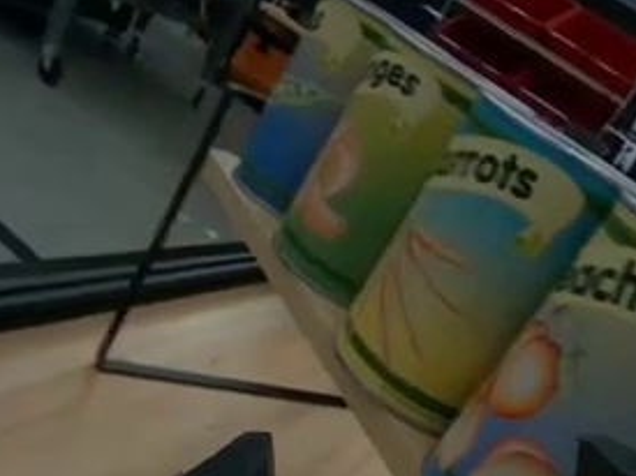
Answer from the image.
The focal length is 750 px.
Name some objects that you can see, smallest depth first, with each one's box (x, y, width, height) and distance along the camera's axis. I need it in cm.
- food can: [338, 88, 282, 344]; 22.1 cm
- food can: [275, 35, 201, 270]; 27.7 cm
- black metal bookend: [95, 88, 252, 321]; 44.0 cm
- red storage bin: [518, 60, 99, 72]; 345.1 cm
- red storage bin: [435, 14, 99, 76]; 349.4 cm

